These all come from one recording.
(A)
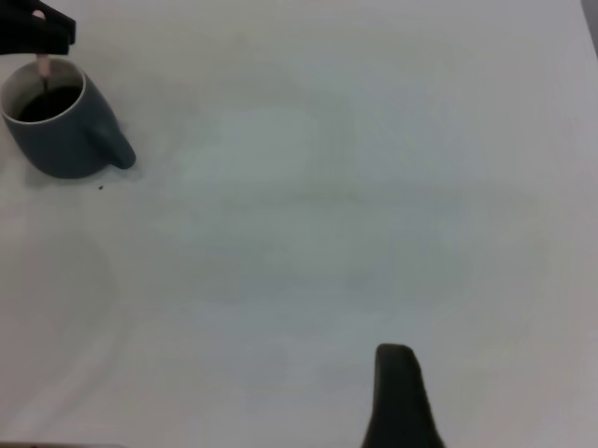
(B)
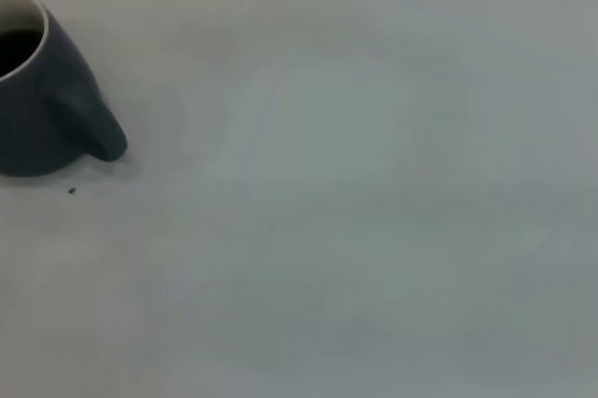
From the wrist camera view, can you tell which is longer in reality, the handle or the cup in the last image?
The cup
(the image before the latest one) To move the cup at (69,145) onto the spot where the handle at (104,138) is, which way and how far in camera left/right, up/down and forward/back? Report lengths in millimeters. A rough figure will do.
Right 28 mm, up 7 mm, forward 5 mm
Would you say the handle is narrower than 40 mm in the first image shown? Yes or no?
Yes
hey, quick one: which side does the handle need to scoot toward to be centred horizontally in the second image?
Right
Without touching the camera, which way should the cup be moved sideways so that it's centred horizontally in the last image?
Right
